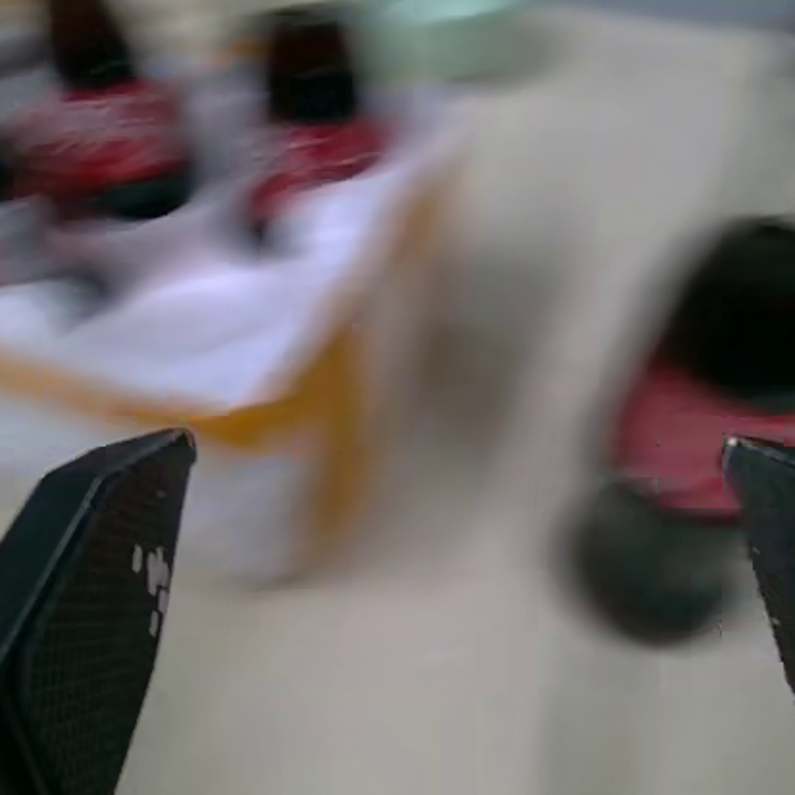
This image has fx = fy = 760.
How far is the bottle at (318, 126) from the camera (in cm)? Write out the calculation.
Actual size ≈ 3.9 cm
Opposite edges: (266, 122), (383, 133)
Size in the image = √((383 - 266)² + (133 - 122)²) = 118 px
Depth = focal length × actual size / size in the image = 760 × 3.9 / 118 = 25.1 cm
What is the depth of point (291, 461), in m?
0.204
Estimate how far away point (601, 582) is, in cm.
24.7
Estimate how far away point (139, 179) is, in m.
0.257
